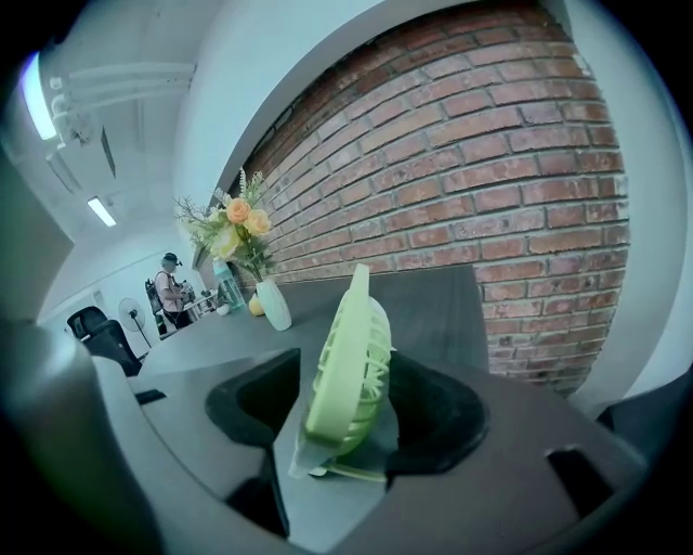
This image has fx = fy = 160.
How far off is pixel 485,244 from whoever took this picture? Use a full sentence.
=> Measured from the camera, pixel 485,244 is 329 mm away.
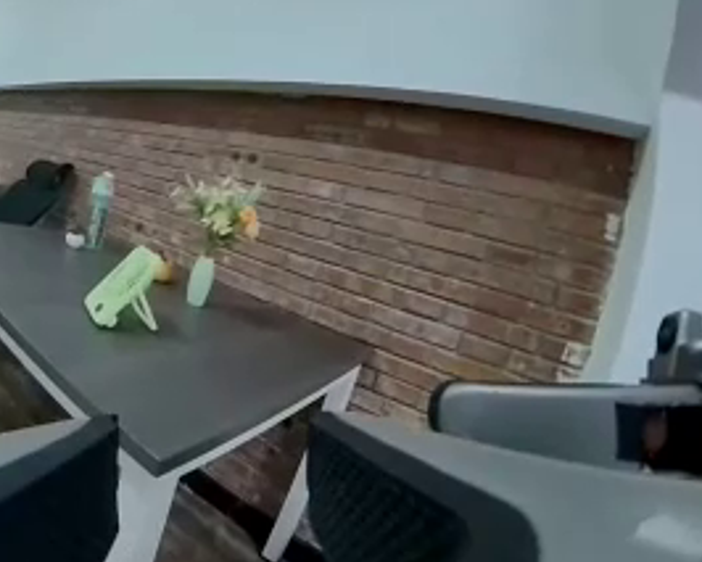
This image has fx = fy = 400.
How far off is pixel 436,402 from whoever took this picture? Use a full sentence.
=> Measured from the camera, pixel 436,402 is 166 mm away.
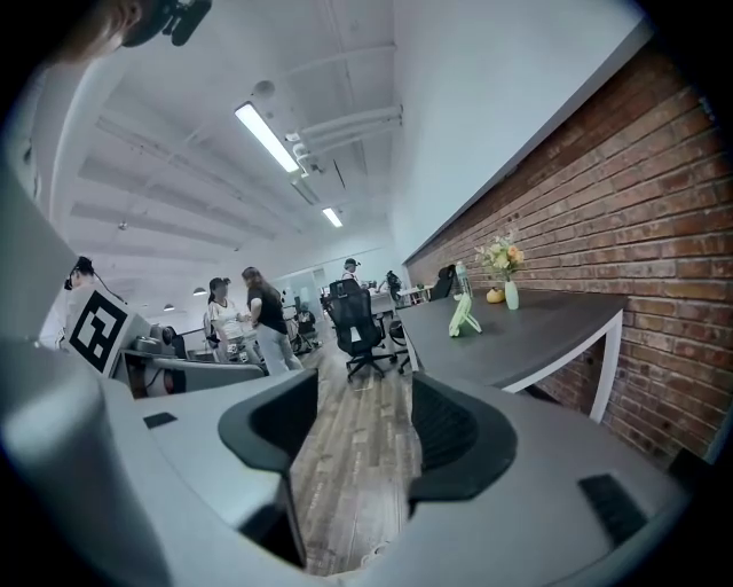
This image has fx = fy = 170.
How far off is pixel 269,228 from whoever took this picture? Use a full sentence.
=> Measured from the camera, pixel 269,228 is 4765 mm away.
